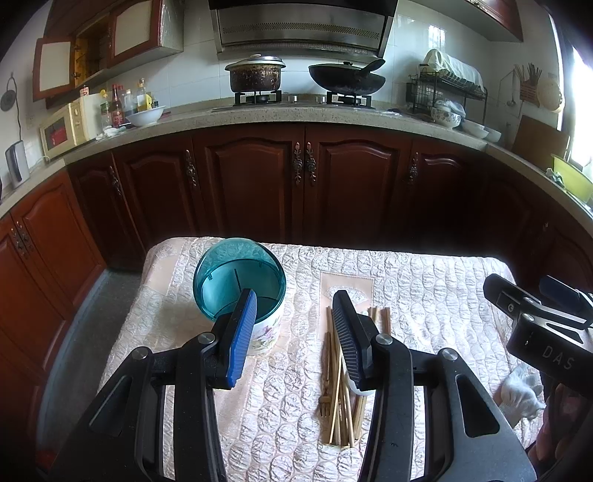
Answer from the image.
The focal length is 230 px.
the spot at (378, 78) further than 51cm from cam yes
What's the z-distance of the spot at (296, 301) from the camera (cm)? Looks like 39.4cm.
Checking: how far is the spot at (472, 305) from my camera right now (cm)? Somewhere near 34.8cm.
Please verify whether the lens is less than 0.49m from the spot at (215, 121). no
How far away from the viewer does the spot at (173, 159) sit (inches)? Maybe 28.6in.
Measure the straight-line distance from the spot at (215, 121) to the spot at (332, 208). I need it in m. Close to 0.536m.
